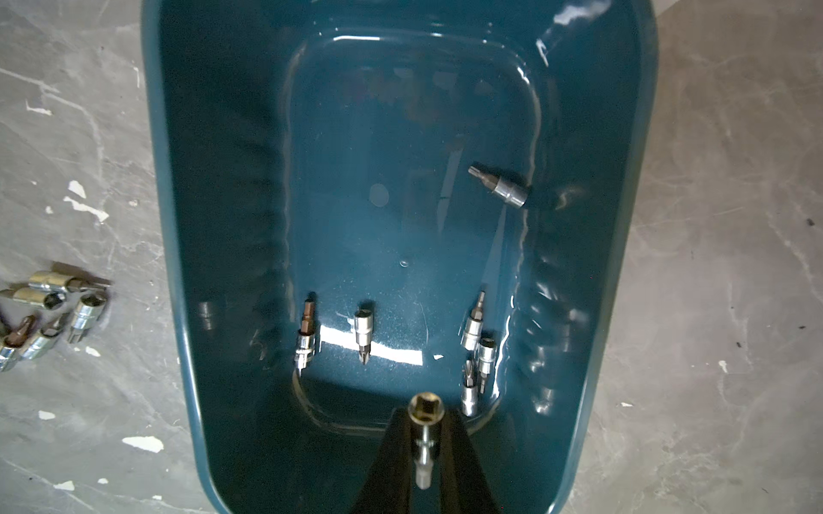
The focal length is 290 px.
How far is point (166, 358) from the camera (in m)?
0.19
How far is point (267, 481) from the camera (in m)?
0.15
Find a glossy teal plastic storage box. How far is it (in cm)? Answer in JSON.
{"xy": [327, 111], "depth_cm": 15.3}
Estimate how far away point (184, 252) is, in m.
0.11
